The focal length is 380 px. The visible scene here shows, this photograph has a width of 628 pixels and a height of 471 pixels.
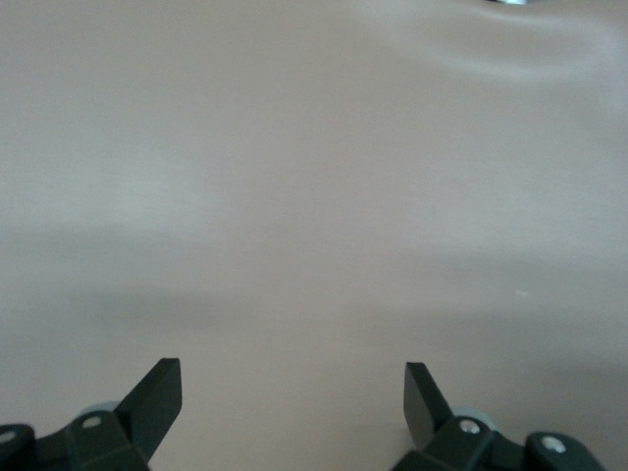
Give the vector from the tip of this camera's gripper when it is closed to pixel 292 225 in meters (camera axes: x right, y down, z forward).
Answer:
(-0.017, -0.079, 0.263)

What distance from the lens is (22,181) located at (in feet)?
1.406

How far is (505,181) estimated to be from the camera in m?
0.423

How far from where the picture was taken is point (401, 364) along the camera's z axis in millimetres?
429

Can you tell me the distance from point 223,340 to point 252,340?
0.034m

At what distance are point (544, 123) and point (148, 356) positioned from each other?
51.8cm

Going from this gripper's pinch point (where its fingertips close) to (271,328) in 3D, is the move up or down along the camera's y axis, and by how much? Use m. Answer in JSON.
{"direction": "down", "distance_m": 0.038}

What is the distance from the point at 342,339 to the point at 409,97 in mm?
280

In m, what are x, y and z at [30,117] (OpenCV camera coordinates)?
(-0.324, -0.139, 0.427)

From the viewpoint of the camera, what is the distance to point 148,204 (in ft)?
1.404

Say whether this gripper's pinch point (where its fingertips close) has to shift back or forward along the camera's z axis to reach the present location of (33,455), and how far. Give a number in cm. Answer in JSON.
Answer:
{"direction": "back", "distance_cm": 6.4}

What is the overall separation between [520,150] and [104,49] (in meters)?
0.480

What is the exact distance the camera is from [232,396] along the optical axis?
43.1 cm

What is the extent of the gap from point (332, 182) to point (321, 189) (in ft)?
0.049

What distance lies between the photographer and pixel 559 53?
1.377 ft

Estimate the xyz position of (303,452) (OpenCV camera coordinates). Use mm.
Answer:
(-15, 243, 432)

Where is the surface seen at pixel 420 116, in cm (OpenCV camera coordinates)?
(11.5, -13.8, 42.3)

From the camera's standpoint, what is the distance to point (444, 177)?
424 mm

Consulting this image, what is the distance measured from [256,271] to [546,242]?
32.7cm

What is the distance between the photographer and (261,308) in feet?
1.408

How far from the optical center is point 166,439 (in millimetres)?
433

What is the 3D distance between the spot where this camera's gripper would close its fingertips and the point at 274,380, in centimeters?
28.6
